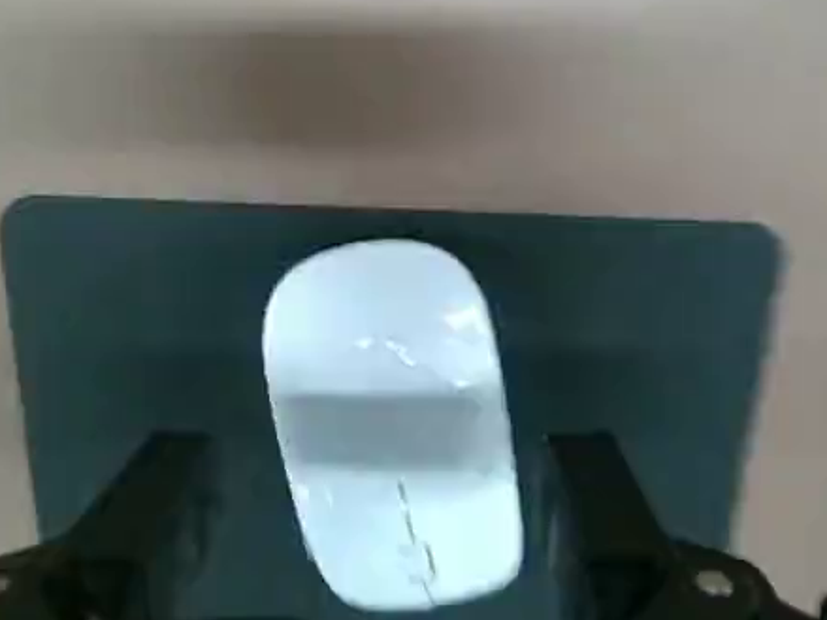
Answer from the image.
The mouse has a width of 2.2 inches.
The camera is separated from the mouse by 6.8 inches.
